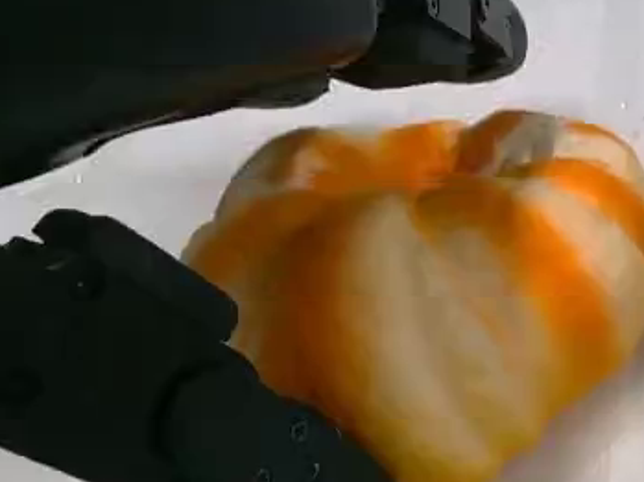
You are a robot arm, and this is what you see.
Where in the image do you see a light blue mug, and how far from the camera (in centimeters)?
No light blue mug visible
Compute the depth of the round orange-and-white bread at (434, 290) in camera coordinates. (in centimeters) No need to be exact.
Approximately 13 centimeters
